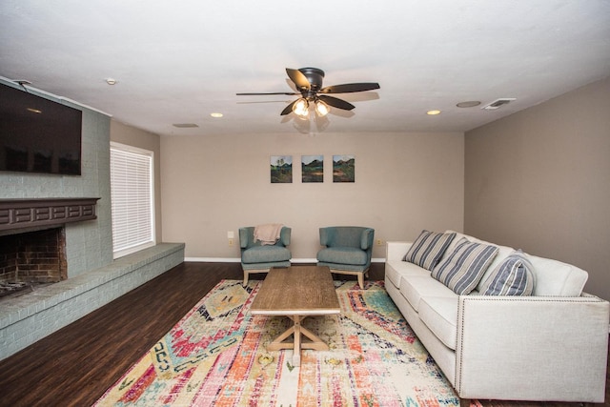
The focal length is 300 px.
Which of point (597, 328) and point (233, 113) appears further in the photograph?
point (233, 113)

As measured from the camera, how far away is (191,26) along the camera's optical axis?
75.0 inches

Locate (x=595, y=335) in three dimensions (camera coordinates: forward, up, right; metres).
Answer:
(1.81, -0.80, 1.76)

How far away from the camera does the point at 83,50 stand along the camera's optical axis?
222 cm

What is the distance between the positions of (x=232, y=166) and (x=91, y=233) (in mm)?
2489

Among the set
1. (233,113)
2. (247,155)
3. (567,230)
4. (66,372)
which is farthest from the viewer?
(247,155)

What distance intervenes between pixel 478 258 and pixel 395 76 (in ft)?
5.91

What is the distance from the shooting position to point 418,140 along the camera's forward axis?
546 cm

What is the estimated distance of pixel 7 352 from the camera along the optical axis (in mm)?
2416

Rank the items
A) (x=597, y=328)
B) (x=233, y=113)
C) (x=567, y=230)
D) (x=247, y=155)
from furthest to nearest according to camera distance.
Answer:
(x=247, y=155) → (x=233, y=113) → (x=567, y=230) → (x=597, y=328)

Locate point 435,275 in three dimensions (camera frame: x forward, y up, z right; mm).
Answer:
(3004, -731, 1312)

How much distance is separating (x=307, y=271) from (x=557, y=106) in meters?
3.39

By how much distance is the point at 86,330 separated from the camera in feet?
9.51

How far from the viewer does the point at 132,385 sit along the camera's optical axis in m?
2.08

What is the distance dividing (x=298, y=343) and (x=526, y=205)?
3459mm

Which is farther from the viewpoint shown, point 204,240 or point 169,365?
point 204,240

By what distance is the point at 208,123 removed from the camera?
4.64 meters

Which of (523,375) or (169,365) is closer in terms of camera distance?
(523,375)

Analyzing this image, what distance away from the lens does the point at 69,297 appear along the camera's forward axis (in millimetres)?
3016

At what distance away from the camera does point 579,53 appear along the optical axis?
7.48ft

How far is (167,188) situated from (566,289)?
5.78 meters

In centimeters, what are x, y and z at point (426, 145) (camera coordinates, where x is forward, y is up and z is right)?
(546, 107, 223)

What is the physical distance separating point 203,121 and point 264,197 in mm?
1740
